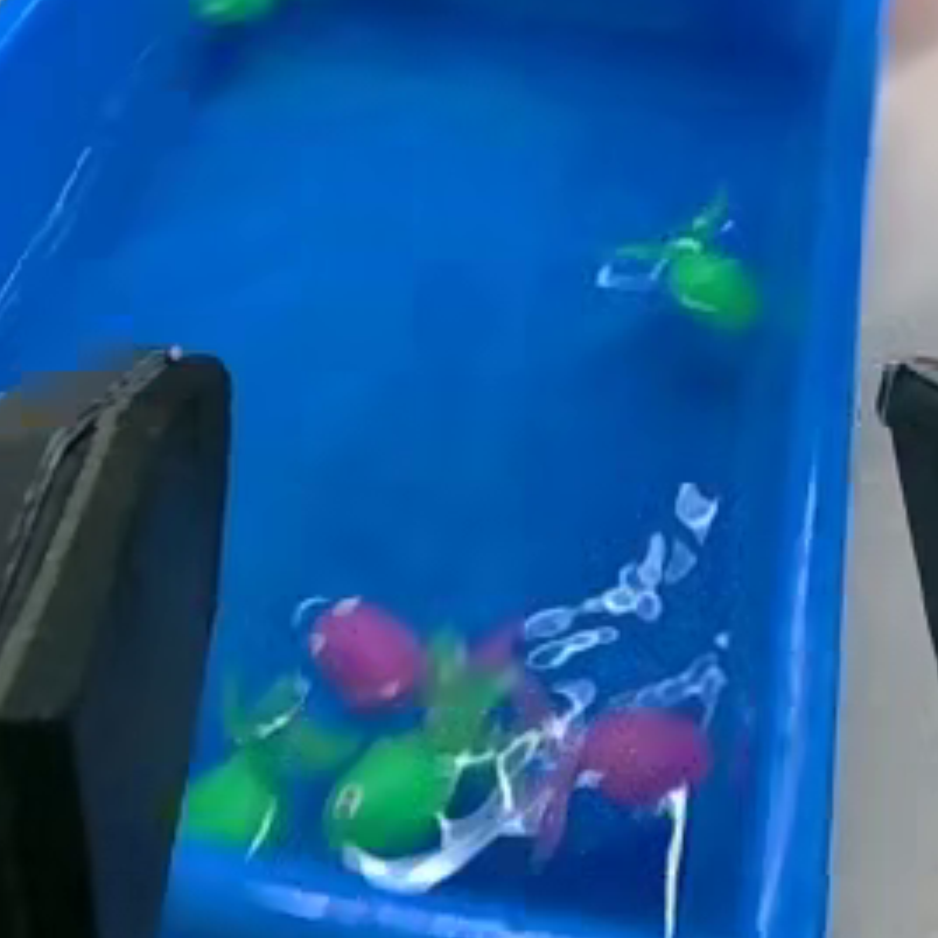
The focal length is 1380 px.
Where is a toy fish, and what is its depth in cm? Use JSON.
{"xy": [708, 281], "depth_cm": 32.2}
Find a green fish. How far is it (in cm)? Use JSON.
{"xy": [390, 803], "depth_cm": 23.0}
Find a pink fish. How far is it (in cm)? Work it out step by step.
Pixel: (365, 649)
Opposite edges: (326, 680), (407, 626)
Size in the image = √((407 - 326)² + (680 - 626)²) = 97 px
Physical size ≈ 1.8 cm
Distance from the camera = focal length × physical size / size in the image = 1380 × 1.8 / 97 = 25.6 cm
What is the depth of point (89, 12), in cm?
32.2
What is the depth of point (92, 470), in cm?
7.0
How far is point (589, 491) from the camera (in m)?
0.286
